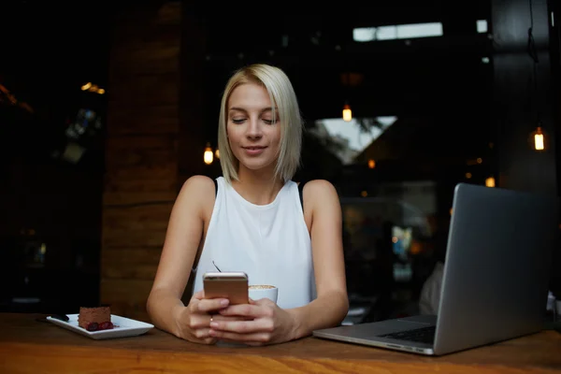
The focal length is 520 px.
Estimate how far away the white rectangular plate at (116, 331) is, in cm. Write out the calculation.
Endpoints: (53, 323), (152, 325)
Actual span ~ 23.8 cm
Apparent span = sqrt((152 - 53)**2 + (325 - 323)**2) = 99 px
Depth = focal length * actual span / apparent span = 520 * 23.8 / 99 = 125.0 cm
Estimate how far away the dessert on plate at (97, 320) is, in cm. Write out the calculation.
Endpoints: (77, 319), (111, 318)
Actual span ~ 8.1 cm
Apparent span = sqrt((111 - 77)**2 + (319 - 318)**2) = 34 px
Depth = focal length * actual span / apparent span = 520 * 8.1 / 34 = 123.9 cm
